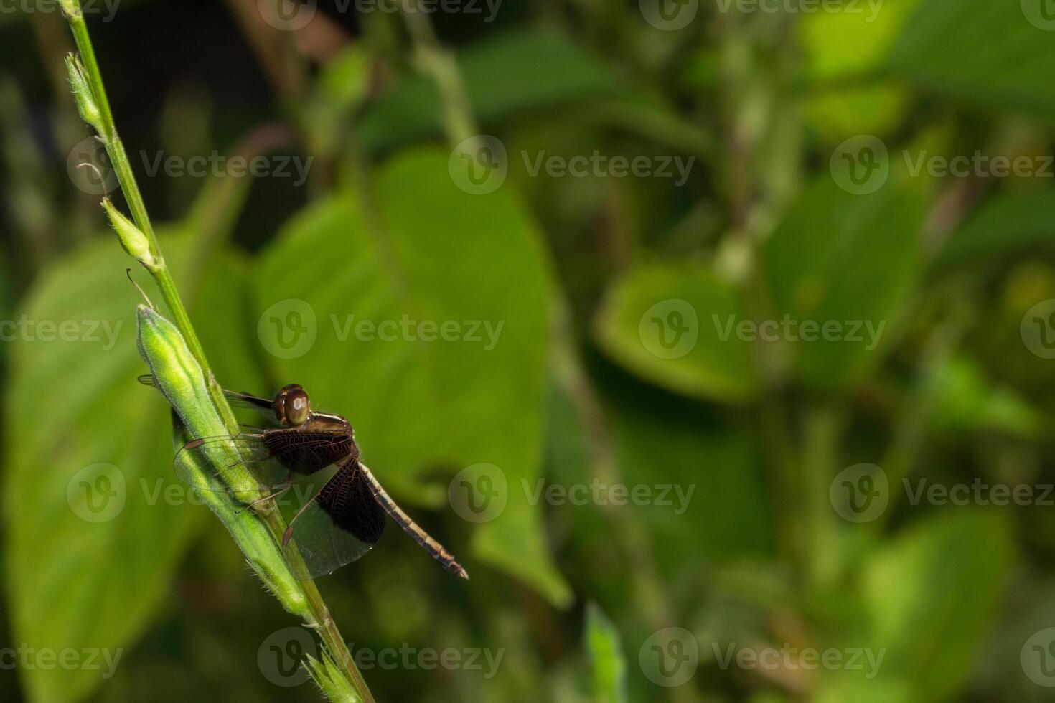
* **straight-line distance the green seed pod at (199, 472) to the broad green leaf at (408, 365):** 6 cm
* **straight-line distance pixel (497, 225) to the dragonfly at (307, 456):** 5 cm
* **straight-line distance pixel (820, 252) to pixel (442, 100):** 5 cm
